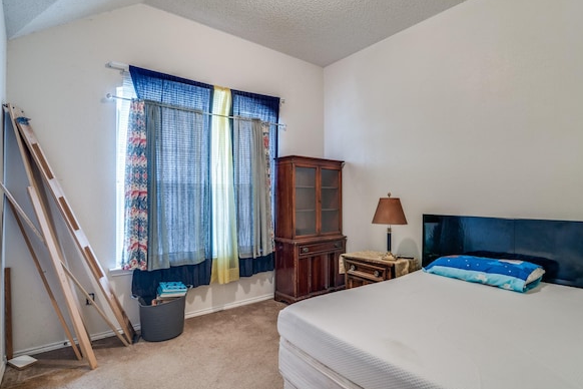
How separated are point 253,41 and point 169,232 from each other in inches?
92.2

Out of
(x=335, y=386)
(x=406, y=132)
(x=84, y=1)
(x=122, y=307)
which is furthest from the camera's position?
(x=406, y=132)

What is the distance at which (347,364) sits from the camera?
1.35m

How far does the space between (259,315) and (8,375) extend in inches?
76.6

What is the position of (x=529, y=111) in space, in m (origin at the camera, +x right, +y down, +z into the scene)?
(1.85, -0.64, 2.48)

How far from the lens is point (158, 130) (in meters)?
2.89

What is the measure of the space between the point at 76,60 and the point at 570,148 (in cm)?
389

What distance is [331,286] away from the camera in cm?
386

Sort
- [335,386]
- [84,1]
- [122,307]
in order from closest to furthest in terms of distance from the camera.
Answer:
[335,386] → [84,1] → [122,307]

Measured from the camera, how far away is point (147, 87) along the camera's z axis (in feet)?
9.49

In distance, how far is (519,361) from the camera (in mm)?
1193

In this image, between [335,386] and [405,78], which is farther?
[405,78]

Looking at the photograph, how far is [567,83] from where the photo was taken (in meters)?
2.30

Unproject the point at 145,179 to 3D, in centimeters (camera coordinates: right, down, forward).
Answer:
(-128, -13, 279)

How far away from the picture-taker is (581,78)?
2242 millimetres

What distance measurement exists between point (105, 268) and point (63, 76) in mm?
1633

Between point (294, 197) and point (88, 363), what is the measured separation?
232 centimetres

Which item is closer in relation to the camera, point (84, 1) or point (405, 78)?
point (84, 1)

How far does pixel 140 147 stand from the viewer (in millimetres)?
2767

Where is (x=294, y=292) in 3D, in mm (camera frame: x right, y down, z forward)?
(27, 1081, 3519)

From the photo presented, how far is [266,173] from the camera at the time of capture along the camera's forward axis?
3.63 metres

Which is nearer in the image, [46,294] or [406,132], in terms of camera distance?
[46,294]

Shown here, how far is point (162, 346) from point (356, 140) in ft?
9.70
